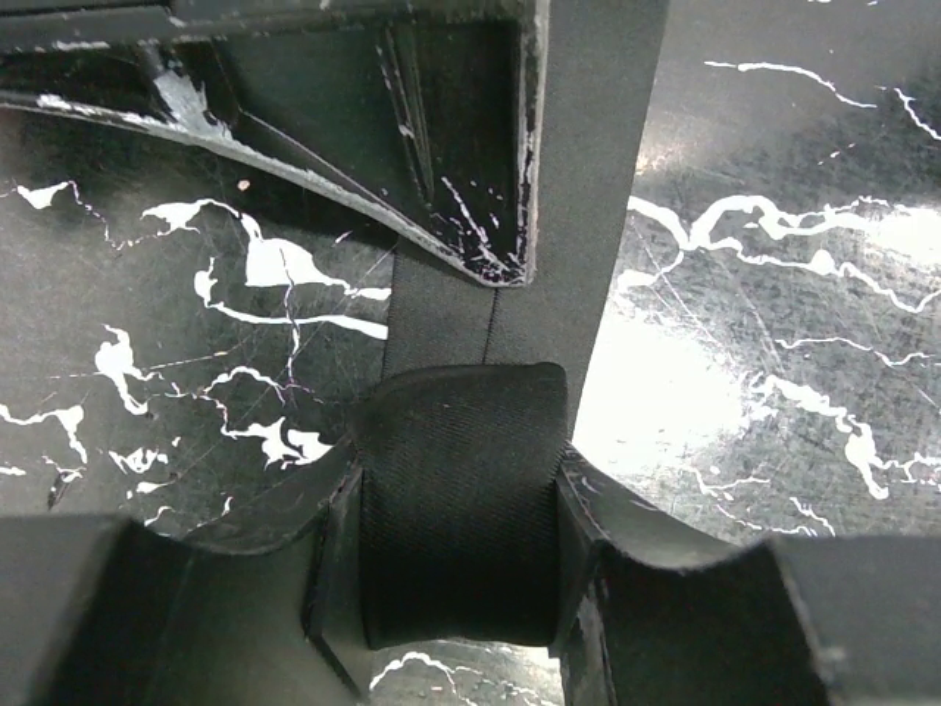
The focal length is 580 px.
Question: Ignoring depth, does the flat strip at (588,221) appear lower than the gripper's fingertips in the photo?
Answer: no

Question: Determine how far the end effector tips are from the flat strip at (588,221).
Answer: 6.9 cm

